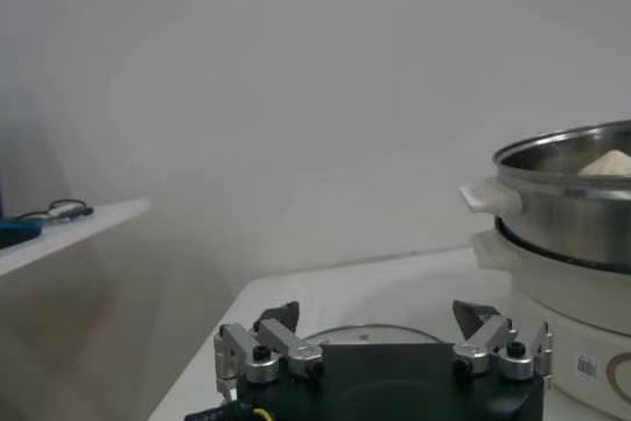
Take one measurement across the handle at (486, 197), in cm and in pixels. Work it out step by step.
Actual size ≈ 5.3 cm
Opposite edges: (462, 197), (519, 197)
Apparent size = 519 - 462 = 57 px
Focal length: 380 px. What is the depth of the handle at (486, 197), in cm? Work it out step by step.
Distance from the camera = focal length * actual size / apparent size = 380 * 5.3 / 57 = 35.3 cm
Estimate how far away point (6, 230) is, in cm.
45.7
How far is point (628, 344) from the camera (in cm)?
27.9
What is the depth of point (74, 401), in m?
0.920
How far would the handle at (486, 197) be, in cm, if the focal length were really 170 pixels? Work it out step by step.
Distance from the camera = focal length * actual size / apparent size = 170 * 5.3 / 57 = 15.8 cm
